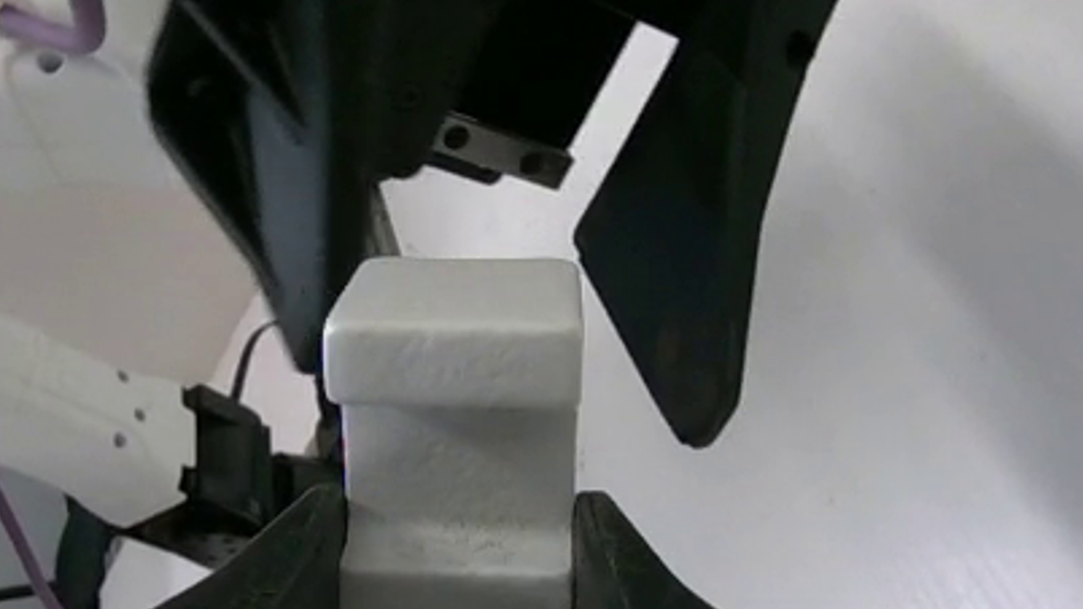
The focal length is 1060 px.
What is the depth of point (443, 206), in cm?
65.2
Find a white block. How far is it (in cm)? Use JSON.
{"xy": [456, 357], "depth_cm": 12.2}
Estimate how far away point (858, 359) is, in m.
0.369
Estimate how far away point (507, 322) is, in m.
0.122
